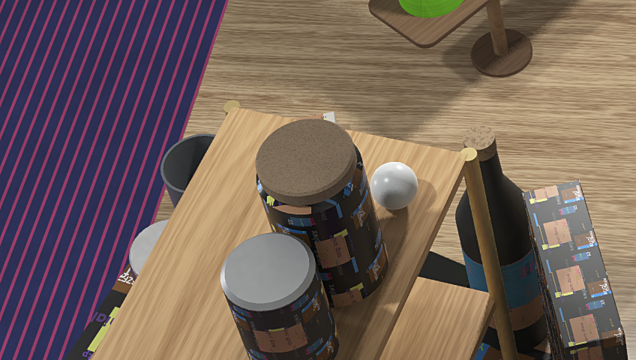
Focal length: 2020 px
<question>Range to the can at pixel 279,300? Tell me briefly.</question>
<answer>It's 5.0 feet away.</answer>
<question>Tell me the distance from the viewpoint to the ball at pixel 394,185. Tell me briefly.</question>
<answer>Approximately 5.5 feet.</answer>
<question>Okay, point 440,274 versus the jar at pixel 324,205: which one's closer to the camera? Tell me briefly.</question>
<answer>The jar at pixel 324,205 is the nearer one.</answer>
